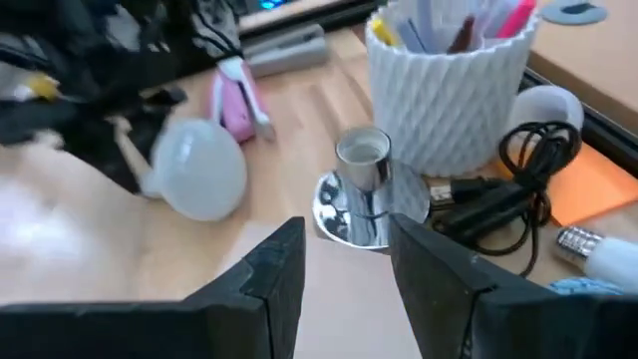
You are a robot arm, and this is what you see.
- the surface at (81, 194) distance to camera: 37.0 centimetres
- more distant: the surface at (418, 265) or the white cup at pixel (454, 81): The white cup at pixel (454, 81)
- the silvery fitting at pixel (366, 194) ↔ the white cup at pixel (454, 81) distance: 9.6 centimetres
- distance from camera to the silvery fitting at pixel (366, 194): 23.5 centimetres
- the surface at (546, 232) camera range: 23.9 centimetres
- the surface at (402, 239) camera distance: 9.1 centimetres
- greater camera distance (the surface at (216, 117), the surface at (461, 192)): The surface at (216, 117)
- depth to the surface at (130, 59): 28.2 centimetres
